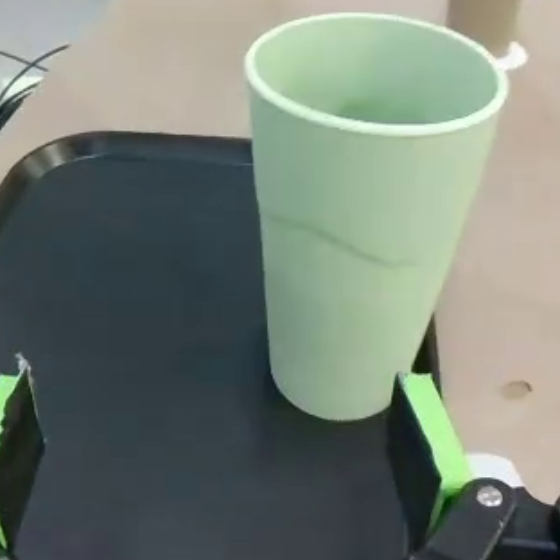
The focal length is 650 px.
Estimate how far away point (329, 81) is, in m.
0.246
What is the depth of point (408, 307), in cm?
22.3
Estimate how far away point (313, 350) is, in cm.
24.8
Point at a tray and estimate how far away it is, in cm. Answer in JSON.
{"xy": [189, 485], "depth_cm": 25.2}
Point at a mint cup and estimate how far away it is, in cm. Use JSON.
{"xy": [401, 81], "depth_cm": 24.0}
